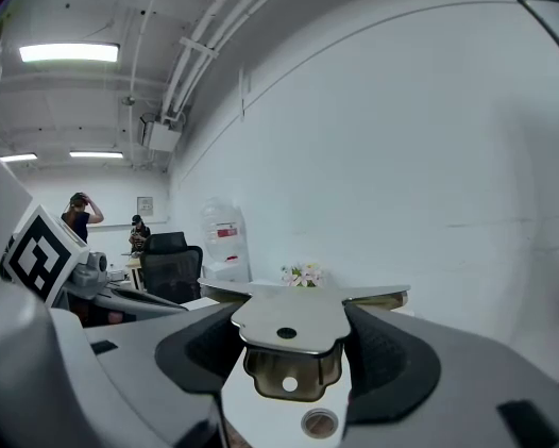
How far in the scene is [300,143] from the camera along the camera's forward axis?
854mm

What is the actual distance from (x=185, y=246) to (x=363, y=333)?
1361 mm

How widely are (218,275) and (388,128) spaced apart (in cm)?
130.8

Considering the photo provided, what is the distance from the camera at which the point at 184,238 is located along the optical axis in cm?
117.9

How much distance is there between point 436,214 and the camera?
1.377 feet

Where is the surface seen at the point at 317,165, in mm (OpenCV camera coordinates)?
(191, -302, 783)

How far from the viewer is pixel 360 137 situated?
1.995 feet

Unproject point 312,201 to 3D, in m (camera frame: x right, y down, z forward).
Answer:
(0.172, -0.116, 0.812)

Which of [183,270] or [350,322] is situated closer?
[350,322]

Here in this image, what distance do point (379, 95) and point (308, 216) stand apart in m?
0.680

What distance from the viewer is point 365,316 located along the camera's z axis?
78 millimetres

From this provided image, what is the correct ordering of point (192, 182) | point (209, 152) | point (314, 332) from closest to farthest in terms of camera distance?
point (314, 332) → point (209, 152) → point (192, 182)

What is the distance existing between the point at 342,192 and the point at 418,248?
15.53 inches

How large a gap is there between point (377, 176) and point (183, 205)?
3238mm

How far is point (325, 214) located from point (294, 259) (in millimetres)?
328

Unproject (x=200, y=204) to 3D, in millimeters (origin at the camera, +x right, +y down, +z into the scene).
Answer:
(-1094, -264, 2117)

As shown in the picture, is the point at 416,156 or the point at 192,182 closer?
the point at 416,156

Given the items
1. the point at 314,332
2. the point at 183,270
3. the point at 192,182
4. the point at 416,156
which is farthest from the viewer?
the point at 192,182

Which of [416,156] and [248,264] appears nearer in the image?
[416,156]

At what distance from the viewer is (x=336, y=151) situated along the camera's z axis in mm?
699

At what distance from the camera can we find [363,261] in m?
0.627

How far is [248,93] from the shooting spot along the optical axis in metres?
1.241

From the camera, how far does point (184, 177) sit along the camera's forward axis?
2813 mm
